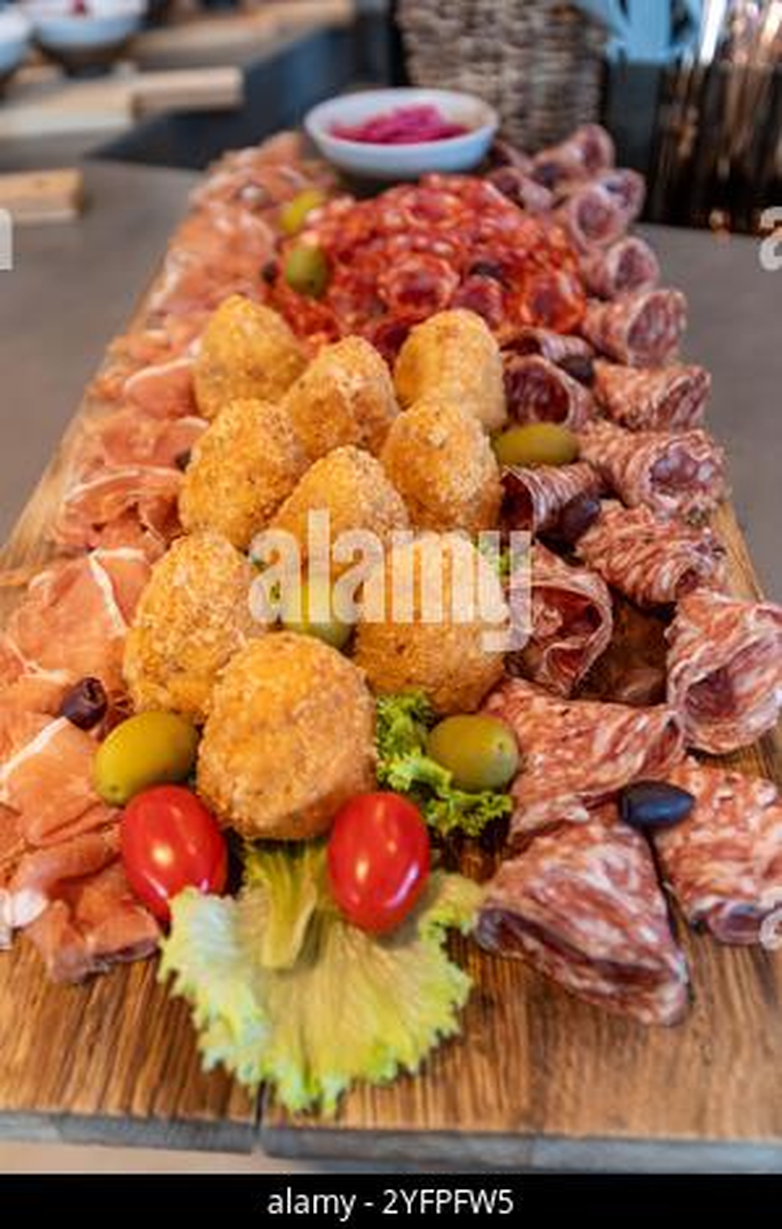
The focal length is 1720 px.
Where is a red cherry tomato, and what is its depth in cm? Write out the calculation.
Position in the image: (377, 858)
Endpoints: (372, 932), (383, 793)
Span in pixels = √((383 - 372)² + (932 - 793)²) = 139 px
Physical span ≈ 3.9 cm
Distance from the camera = focal length · physical span / span in pixels = 1720 · 3.9 / 139 = 48.3 cm
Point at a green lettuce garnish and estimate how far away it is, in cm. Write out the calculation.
Position in the image: (315, 979)
Endpoints: (160, 966), (466, 992)
Span in pixels = √((466 - 160)² + (992 - 966)²) = 307 px
Physical span ≈ 8.5 cm
Distance from the camera = focal length · physical span / span in pixels = 1720 · 8.5 / 307 = 47.6 cm
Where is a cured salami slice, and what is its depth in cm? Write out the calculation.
Position in the image: (589, 919)
Endpoints: (521, 853), (683, 1010)
Span in pixels = √((683 - 521)² + (1010 - 853)²) = 226 px
Physical span ≈ 6.4 cm
Distance from the camera = focal length · physical span / span in pixels = 1720 · 6.4 / 226 = 48.7 cm
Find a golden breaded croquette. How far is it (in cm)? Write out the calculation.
Position in the image: (286, 738)
Endpoints: (260, 838), (315, 639)
Span in pixels = √((315 - 260)² + (838 - 639)²) = 206 px
Physical span ≈ 6.0 cm
Distance from the camera = focal length · physical span / span in pixels = 1720 · 6.0 / 206 = 50.1 cm
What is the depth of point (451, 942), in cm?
50.0
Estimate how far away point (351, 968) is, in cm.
48.1
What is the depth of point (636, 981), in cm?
47.6
